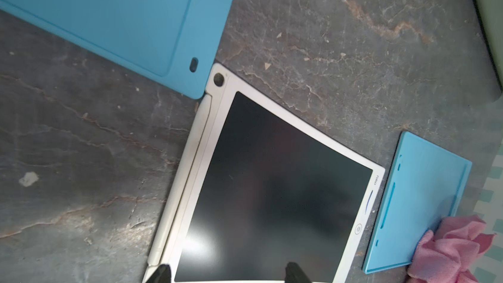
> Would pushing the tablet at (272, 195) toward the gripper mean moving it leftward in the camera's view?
yes
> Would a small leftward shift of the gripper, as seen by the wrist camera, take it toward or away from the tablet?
away from
